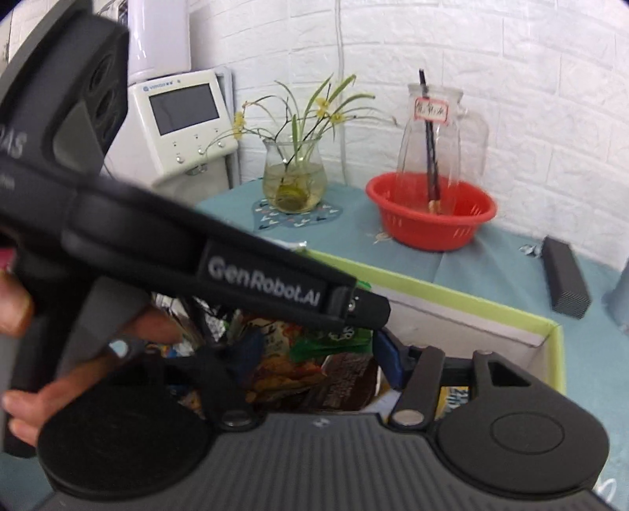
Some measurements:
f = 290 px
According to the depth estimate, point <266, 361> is 142 mm from the camera.
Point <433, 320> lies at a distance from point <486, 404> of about 131 mm.
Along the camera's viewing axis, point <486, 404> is 56 mm out.
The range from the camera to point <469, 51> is 319 mm.
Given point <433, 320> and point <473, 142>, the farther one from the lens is point <473, 142>.
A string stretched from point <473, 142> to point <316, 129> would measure 240 mm.
